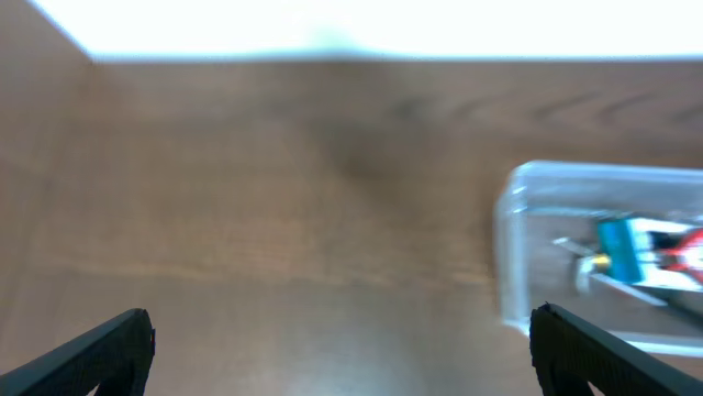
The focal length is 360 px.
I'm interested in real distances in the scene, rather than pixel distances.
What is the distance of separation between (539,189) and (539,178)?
36 millimetres

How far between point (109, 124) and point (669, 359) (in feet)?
2.72

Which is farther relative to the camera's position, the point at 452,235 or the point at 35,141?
the point at 35,141

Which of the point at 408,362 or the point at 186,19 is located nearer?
the point at 408,362

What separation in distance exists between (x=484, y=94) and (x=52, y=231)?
0.66 m

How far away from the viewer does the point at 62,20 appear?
0.52m

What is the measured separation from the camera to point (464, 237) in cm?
47.5

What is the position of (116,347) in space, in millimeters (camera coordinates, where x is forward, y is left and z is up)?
(77, 52, -32)

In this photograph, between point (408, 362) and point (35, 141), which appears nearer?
point (408, 362)

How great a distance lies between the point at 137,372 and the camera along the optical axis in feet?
0.28

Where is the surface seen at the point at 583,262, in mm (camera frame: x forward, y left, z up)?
(457, -297, -82)

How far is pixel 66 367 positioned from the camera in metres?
0.06

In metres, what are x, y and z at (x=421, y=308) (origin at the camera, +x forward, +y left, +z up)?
(0.449, -0.085, -0.138)

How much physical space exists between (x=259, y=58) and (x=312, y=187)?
0.785 feet

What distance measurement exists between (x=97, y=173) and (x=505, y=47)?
2.085 ft

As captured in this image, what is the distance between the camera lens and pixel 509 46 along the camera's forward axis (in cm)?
51.9

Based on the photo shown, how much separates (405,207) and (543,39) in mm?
310

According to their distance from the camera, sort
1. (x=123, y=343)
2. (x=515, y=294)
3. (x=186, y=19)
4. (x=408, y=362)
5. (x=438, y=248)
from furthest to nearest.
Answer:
(x=186, y=19) → (x=438, y=248) → (x=408, y=362) → (x=515, y=294) → (x=123, y=343)

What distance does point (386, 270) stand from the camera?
46.6cm

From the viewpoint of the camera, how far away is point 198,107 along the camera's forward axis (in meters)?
0.56

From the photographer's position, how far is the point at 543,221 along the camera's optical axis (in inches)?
18.78

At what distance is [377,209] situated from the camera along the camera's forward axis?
19.37 inches

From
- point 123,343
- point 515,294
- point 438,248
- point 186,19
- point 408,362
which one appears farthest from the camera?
point 186,19
